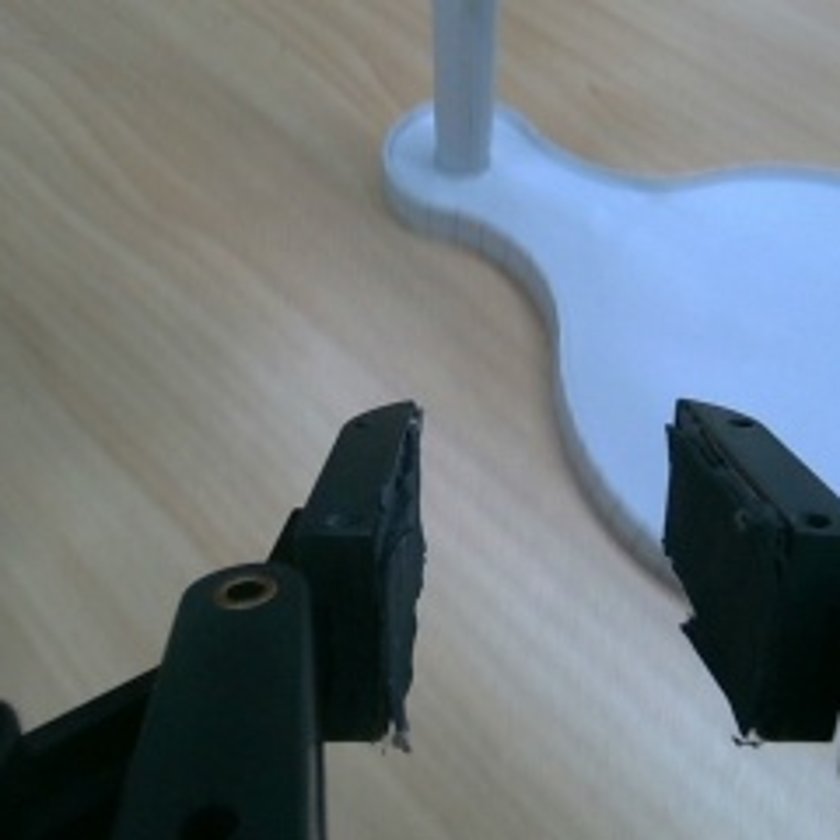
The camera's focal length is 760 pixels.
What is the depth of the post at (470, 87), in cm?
24.4
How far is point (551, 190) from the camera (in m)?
0.27
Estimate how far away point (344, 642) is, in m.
0.07
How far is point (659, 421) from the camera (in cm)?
22.6
